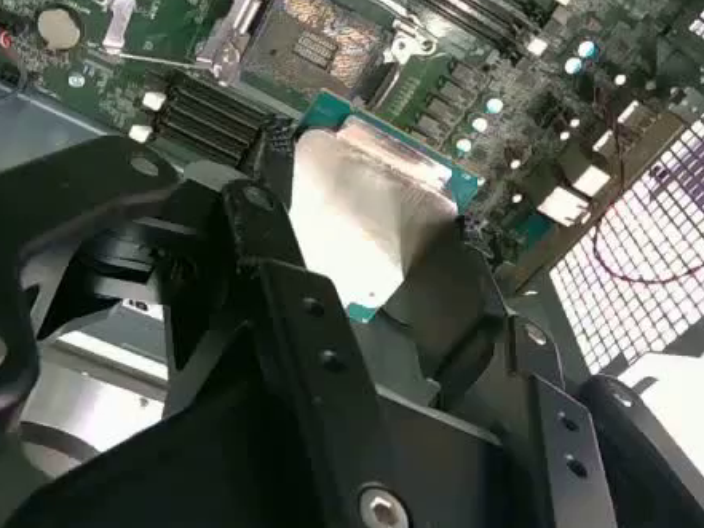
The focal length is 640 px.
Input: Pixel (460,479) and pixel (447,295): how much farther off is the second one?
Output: Roughly 5.5cm
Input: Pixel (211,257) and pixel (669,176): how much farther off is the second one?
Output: Roughly 19.0cm
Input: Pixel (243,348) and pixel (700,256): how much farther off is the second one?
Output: Roughly 17.5cm
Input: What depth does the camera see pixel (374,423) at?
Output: Roughly 7.3cm
